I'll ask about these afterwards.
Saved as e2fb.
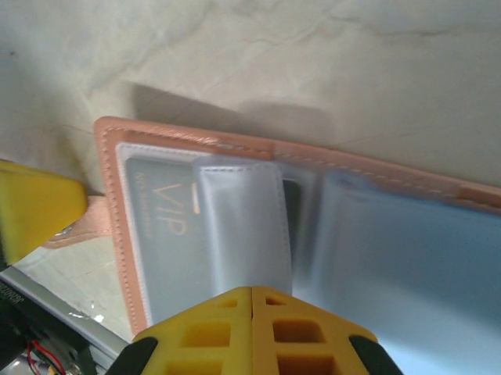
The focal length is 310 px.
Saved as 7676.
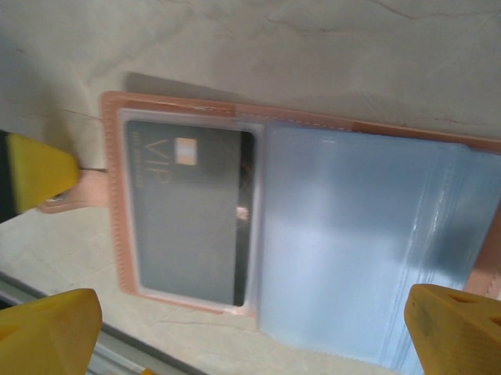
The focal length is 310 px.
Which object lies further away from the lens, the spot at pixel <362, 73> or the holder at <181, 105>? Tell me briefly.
That would be the holder at <181, 105>.
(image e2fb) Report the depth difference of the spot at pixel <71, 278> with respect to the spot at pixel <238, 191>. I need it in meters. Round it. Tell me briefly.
0.13 metres farther.
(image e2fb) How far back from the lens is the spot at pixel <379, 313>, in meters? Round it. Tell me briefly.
I'd estimate 0.09 metres.
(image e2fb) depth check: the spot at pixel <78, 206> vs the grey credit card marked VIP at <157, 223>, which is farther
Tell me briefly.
the spot at pixel <78, 206>
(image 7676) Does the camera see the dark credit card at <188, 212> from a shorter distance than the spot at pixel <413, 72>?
No
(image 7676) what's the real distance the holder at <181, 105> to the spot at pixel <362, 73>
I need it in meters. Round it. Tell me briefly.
About 0.07 metres, straight-line.
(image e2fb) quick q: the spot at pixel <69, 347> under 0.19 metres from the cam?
No
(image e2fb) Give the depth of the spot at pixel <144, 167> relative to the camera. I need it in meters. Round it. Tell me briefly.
0.10 metres.
